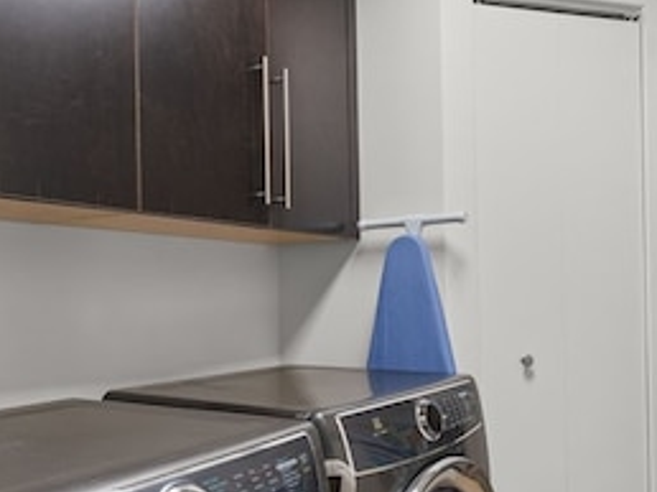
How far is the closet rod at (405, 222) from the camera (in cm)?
200.2
